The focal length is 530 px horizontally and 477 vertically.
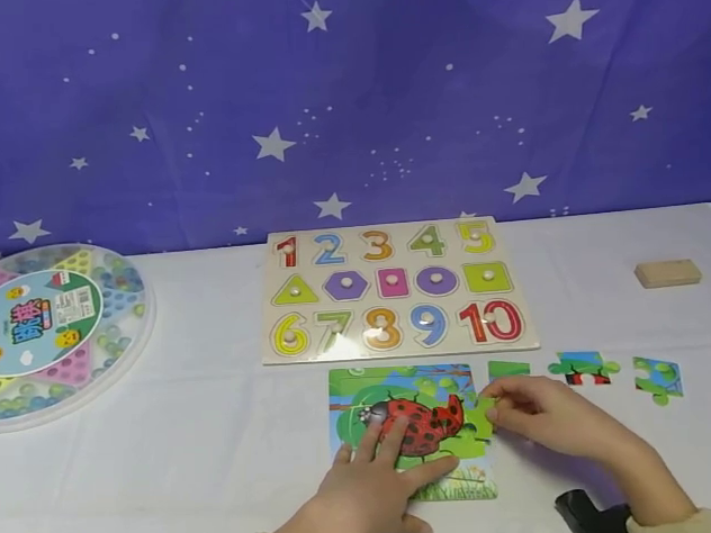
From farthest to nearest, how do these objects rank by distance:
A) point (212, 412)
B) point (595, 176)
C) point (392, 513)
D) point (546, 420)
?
1. point (595, 176)
2. point (212, 412)
3. point (546, 420)
4. point (392, 513)

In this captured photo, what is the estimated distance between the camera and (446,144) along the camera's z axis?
0.63m

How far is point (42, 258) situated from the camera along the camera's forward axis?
664mm

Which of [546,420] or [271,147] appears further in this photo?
[271,147]

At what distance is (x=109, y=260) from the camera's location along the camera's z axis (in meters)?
0.66

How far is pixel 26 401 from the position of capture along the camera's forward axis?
1.710ft

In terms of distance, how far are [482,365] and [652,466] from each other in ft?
0.62

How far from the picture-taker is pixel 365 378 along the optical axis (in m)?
0.55

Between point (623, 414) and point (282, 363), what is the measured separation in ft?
1.12

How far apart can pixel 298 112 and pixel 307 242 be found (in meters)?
0.19

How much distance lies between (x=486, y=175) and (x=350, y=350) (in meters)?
0.29

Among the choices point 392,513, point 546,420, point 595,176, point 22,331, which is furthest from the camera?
point 595,176

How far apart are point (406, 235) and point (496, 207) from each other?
0.12 metres

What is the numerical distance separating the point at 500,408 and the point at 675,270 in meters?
0.30

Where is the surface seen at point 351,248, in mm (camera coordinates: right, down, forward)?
(-6, -25, 673)

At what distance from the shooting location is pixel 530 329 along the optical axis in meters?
0.58

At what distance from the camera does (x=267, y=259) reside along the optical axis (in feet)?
2.18

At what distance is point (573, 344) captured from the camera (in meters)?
0.57

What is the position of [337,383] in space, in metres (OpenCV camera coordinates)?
(-0.019, 0.136, 0.544)

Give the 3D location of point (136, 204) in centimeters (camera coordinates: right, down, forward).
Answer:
(-27.5, -8.7, 64.9)

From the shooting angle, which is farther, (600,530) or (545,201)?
(545,201)

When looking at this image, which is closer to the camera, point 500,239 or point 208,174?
point 208,174

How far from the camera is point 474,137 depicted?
625 mm
